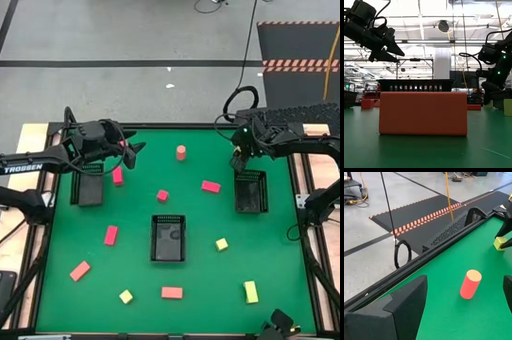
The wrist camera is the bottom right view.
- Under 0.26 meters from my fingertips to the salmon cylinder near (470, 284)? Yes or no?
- yes
